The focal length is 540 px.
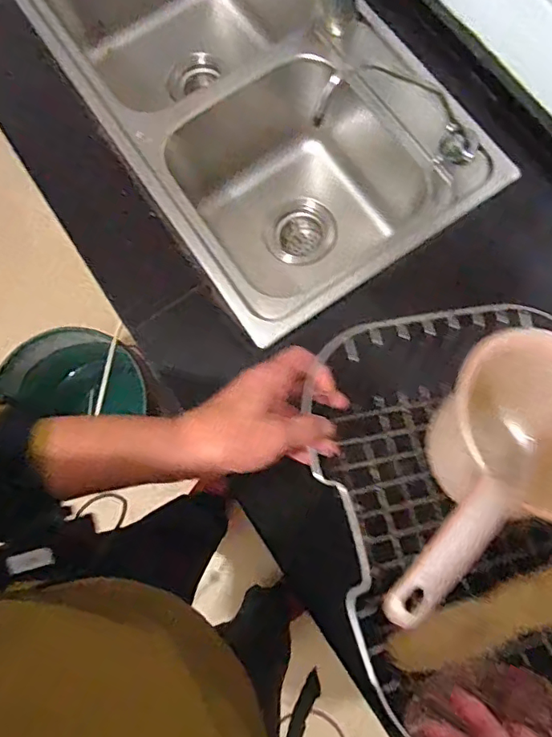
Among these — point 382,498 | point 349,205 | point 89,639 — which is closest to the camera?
point 89,639

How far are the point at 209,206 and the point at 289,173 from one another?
147 mm

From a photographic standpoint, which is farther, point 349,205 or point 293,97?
point 349,205

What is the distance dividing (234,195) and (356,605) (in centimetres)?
66.5

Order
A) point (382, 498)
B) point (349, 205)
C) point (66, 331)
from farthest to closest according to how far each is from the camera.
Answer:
point (66, 331), point (349, 205), point (382, 498)

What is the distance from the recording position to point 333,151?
85.4 cm

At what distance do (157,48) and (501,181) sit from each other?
27.78 inches

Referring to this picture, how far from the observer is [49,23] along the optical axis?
2.503 ft

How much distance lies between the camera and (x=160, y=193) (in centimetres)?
66.1

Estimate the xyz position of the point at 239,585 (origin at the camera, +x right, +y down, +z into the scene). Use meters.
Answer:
(-0.086, 0.529, 1.358)

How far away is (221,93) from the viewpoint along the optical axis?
71.4cm

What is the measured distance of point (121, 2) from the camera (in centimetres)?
91.3

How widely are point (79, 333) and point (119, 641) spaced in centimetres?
90.3

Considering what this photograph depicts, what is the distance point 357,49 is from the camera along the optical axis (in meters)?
0.715

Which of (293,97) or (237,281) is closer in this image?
(237,281)

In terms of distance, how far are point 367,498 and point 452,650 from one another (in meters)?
0.136

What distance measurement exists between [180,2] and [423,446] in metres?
0.902

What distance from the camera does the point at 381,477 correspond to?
507mm

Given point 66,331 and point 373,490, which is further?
point 66,331

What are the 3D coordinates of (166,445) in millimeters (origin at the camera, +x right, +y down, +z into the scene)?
(-69, 48, 352)

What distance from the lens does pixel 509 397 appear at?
0.525 meters

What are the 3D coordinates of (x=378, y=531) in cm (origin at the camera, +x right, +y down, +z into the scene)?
(9.3, 14.6, 48.7)

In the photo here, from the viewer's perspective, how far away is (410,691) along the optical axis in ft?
1.418
